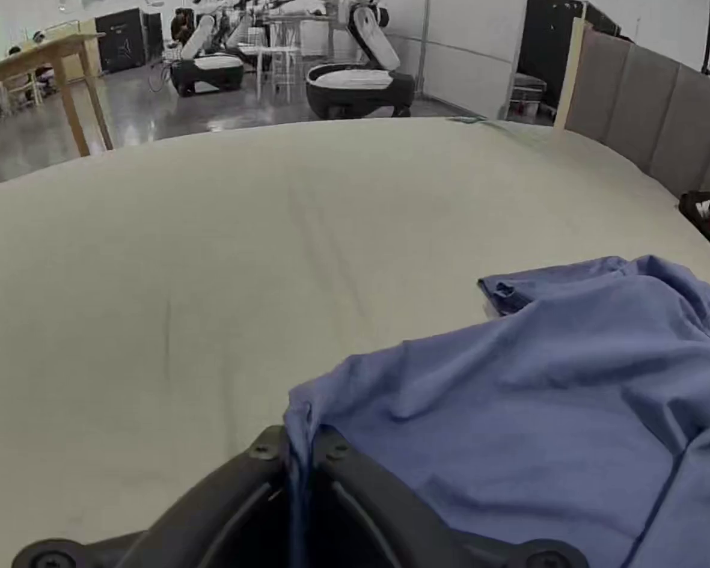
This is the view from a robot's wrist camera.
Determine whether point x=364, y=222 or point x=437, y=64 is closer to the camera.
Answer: That's point x=364, y=222.
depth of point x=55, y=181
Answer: Depth: 1.3 feet.
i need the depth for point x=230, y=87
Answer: It's about 9.1 feet away.
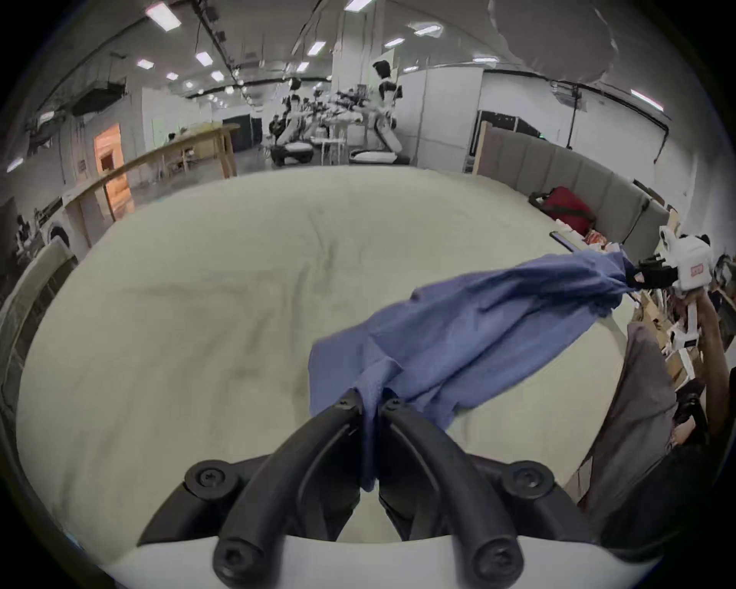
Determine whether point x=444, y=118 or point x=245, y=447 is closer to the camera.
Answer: That's point x=245, y=447.
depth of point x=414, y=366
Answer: Depth: 0.5 feet.
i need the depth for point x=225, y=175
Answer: It's about 4.1 feet away.
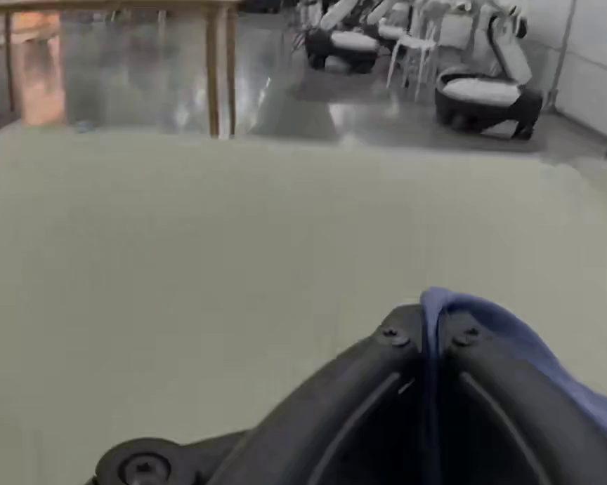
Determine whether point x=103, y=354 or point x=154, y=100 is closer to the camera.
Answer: That's point x=103, y=354.
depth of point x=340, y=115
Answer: Depth: 8.3 feet.
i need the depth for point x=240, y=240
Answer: It's about 2.1 feet away.
